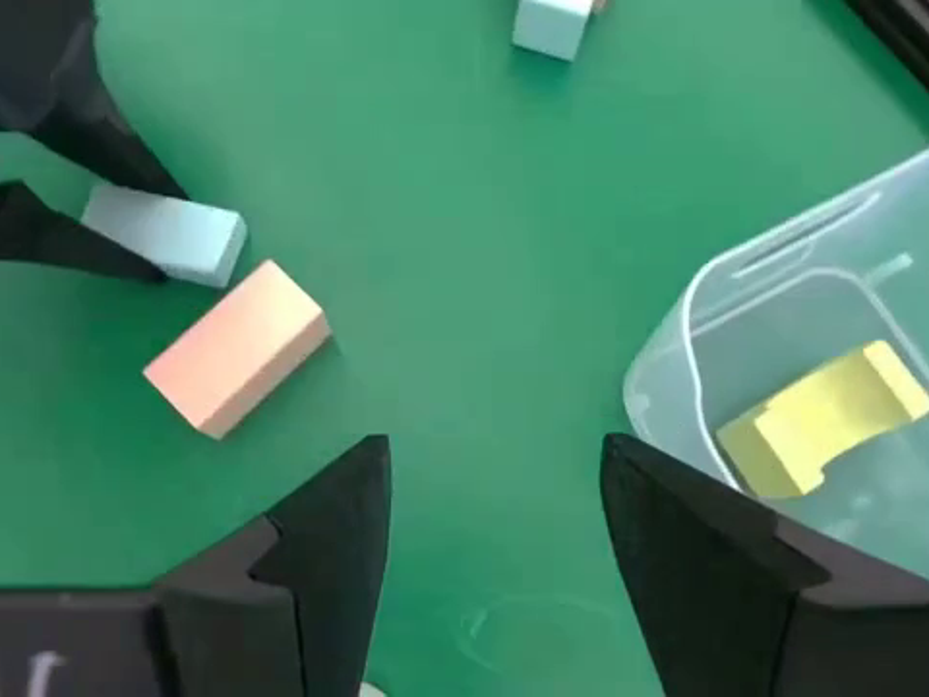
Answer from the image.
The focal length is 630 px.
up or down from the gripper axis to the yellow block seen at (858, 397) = down
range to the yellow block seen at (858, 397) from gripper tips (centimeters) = 17.8
